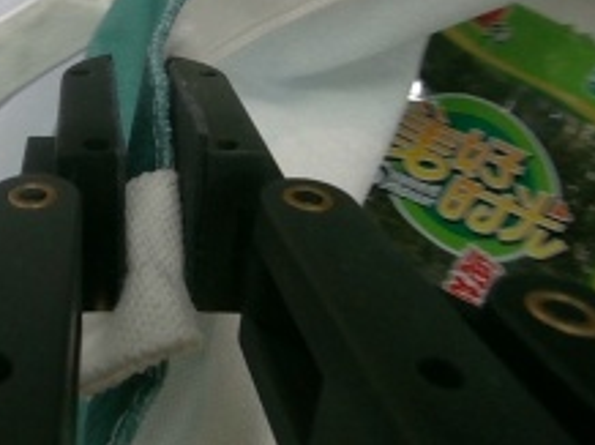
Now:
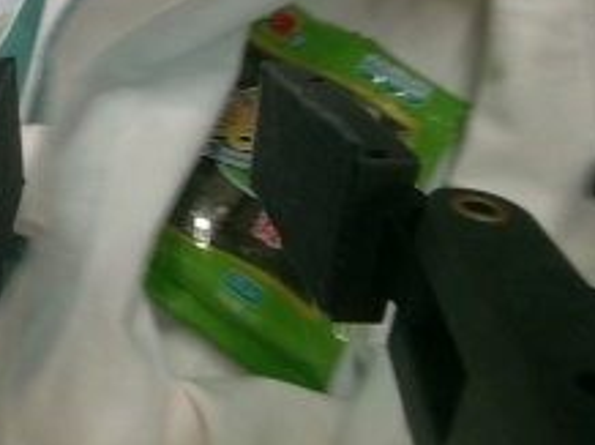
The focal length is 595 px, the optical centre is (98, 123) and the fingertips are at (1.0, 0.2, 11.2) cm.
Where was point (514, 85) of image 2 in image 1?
out of view
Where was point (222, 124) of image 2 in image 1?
[398, 141]
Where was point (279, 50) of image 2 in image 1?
[476, 46]
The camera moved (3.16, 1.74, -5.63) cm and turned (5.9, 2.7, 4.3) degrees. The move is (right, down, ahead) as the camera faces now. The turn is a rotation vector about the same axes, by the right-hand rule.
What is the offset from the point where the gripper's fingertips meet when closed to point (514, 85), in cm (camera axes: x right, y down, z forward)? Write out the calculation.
In image 1: out of view, so can't triangulate
Estimated depth: about 23.0 cm
Right of the camera: about 16.3 cm
Down from the camera: about -1.5 cm
From the fingertips = (right, down, depth) - fingertips = (16.3, -1.5, 23.0) - (1.0, 0.2, 11.2) = (15.3, -1.7, 11.8) cm
Between the fingers? no
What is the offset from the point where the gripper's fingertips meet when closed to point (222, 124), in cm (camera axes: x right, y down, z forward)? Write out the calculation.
In image 1: (398, 141)
Lens distortion: small
Without the rotation = (398, 141) rotated by (-5.9, -2.7, -4.3) degrees = (368, 180)
Disparity in x = 368 - 222 = 146 px
Pixels from centre = 368 - 98 = 270 px
Depth = (focal length * move right - pixels from centre * move ahead) / disparity = (595 * 3.16 - 270 * (-5.63)) / 146 = (1880.2 - (-1520.1)) / 146 = 3400.3 / 146 = 23.3 cm
Right of the camera = (x - centre x) * depth / focal length = (222 - 98) * 23.3 / 595 = 4.9 cm
Down from the camera = (y - centre y) * depth / focal length = (124 - 123) * 23.3 / 595 = 0.0 cm
From the fingertips = (right, down, depth) - fingertips = (4.9, 0.0, 23.3) - (1.0, 0.2, 11.2) = (3.9, -0.2, 12.1) cm
Between the fingers? no
